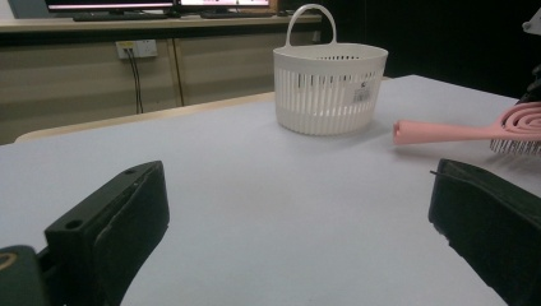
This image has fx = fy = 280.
Range to the hairbrush near x=448, y=131? A rough figure will do. Say it as you would aloud.
=> thirty centimetres
Depth reading at the basket near x=331, y=89? A rough figure will do. Say it as you would aloud.
=> thirty-three centimetres
Which is further into the scene, the surface at x=398, y=63 or the surface at x=475, y=217?
=> the surface at x=398, y=63
